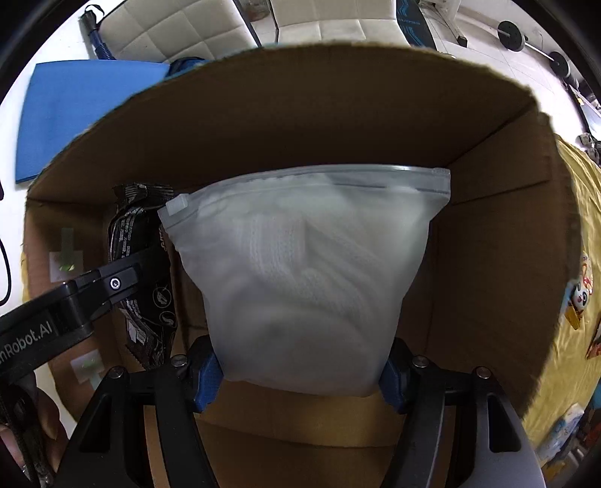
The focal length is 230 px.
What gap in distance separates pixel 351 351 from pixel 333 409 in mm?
125

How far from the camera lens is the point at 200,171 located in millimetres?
134

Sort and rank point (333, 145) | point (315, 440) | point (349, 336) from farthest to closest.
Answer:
point (315, 440) → point (333, 145) → point (349, 336)

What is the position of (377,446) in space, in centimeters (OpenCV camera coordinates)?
(7.2, 17.5, 14.9)

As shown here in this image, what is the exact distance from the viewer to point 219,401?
174mm

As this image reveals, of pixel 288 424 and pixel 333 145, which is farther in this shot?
pixel 288 424

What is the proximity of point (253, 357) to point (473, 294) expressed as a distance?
4.18 inches

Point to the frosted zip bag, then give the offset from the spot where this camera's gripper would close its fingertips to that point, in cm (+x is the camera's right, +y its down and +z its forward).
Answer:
[300,270], offset (0.0, -3.2, -6.0)

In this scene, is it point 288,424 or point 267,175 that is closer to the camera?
point 267,175

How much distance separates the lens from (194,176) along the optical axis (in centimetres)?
14.1

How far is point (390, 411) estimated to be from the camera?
14.6cm

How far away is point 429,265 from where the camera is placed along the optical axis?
135mm

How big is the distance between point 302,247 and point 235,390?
0.167 m

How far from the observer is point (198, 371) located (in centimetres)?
6.9

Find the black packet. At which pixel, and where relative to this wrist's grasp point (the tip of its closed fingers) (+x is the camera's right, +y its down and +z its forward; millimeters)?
(142, 240), offset (-86, -45, -24)

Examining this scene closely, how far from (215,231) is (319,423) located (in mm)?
179

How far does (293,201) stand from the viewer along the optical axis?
69 mm

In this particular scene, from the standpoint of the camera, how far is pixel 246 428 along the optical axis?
0.562 ft

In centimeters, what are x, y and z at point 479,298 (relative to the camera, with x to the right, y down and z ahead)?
(8.7, 2.1, 8.5)

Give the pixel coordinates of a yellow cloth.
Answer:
(571, 363)
